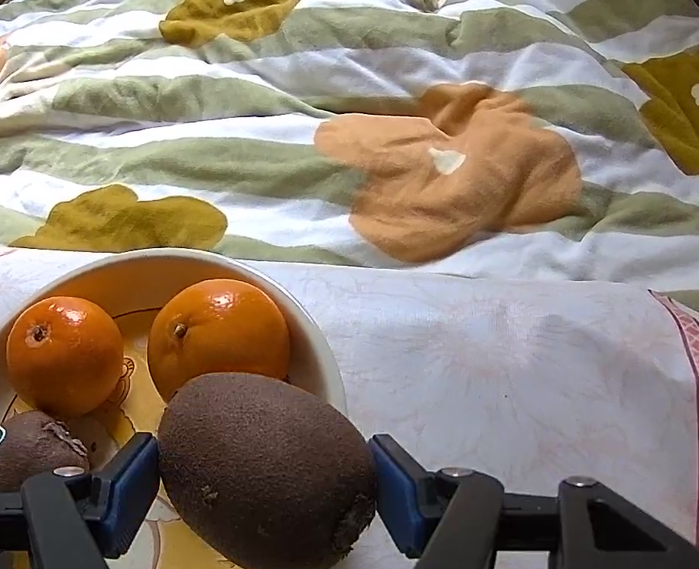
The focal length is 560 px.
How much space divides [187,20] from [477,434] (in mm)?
811

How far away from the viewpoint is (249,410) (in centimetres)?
12.5

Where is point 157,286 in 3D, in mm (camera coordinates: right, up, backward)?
(-96, 0, -277)

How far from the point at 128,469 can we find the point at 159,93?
2.321 ft

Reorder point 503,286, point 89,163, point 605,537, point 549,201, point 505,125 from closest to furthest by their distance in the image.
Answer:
1. point 605,537
2. point 503,286
3. point 549,201
4. point 505,125
5. point 89,163

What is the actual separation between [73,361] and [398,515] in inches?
7.03

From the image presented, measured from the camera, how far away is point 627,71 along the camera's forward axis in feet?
2.169

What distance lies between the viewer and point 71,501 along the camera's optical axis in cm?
7.9

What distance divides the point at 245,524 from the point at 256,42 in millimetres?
737

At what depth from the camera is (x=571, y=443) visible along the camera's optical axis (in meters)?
0.231

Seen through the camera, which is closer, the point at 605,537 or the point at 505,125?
the point at 605,537

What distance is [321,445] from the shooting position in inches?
4.76

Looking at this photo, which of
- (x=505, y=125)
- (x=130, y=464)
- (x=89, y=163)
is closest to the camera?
(x=130, y=464)

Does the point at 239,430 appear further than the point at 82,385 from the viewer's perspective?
No

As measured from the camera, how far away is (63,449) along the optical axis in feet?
0.681

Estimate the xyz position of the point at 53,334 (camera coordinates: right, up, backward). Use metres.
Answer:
(-0.131, -0.022, -0.229)

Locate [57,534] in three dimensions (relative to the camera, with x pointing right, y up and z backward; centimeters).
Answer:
(-4.0, -3.6, -6.8)

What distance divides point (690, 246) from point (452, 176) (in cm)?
25.0

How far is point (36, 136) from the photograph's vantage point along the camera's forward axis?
73.5 centimetres

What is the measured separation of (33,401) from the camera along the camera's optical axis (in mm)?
231

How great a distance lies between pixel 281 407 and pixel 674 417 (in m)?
0.196

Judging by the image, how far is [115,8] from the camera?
901 millimetres
